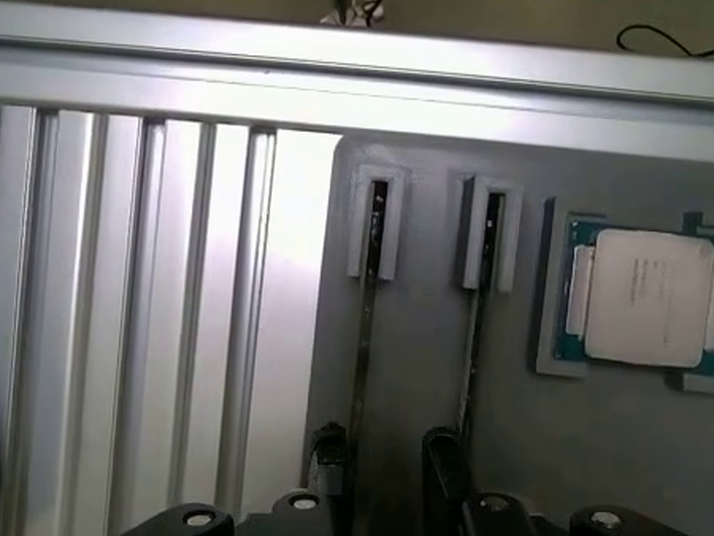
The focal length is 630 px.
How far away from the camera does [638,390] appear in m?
0.213

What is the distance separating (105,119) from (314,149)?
0.246ft

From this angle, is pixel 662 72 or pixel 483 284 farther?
pixel 662 72

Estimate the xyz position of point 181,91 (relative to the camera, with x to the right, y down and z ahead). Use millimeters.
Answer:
(-61, -62, 215)

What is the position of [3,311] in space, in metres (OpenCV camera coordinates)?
(-0.126, 0.016, 0.217)

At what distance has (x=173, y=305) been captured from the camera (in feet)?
0.713

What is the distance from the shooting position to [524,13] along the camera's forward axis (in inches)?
42.44

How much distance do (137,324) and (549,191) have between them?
0.151 meters

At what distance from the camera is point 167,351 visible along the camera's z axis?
0.218 m

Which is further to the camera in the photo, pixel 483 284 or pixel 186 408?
pixel 186 408

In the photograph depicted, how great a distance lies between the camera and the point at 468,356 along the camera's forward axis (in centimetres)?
21.0

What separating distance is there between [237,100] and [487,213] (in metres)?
0.094

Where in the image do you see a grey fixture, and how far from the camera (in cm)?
(619, 449), 21.4 cm

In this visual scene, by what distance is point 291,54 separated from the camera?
214mm

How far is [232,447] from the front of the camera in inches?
8.67

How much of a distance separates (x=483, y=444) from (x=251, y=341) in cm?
8.7

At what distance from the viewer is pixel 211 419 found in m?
0.219

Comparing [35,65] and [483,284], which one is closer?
[483,284]

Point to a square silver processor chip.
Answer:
(643, 294)
